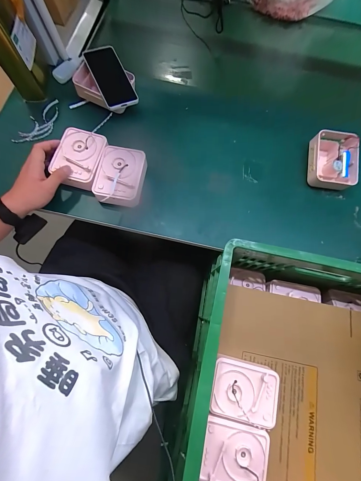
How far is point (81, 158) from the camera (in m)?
0.48
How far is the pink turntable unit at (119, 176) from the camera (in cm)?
50.1
